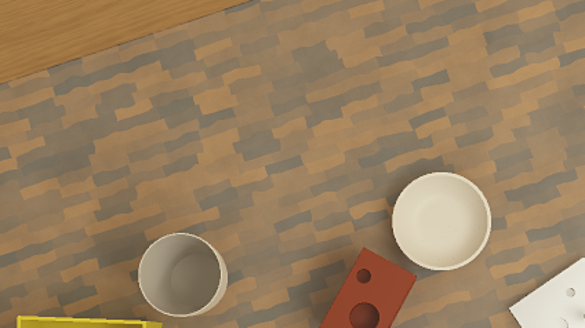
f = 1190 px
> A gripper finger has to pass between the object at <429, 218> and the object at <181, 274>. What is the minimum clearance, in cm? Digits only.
15.4
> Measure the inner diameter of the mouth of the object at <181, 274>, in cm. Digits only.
6.9
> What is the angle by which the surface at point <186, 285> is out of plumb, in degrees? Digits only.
90
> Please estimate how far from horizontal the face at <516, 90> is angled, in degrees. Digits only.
0
